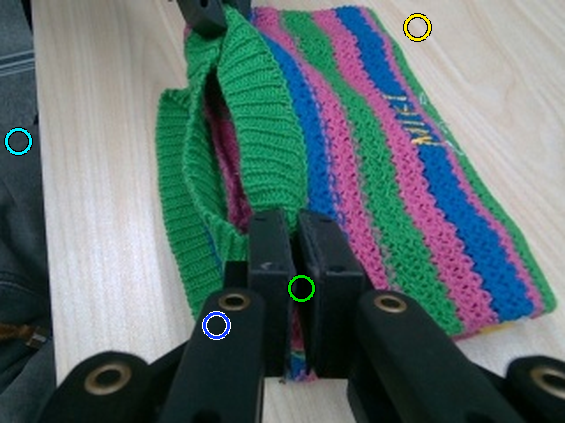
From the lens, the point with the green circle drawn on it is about 3.3 in away.
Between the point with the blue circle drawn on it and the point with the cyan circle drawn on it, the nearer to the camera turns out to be the point with the blue circle drawn on it.
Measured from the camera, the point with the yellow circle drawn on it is 9.3 in away.
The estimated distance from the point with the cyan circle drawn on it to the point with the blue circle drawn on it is 12.5 in.
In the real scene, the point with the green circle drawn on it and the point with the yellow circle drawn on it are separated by 8.3 in, point to point.
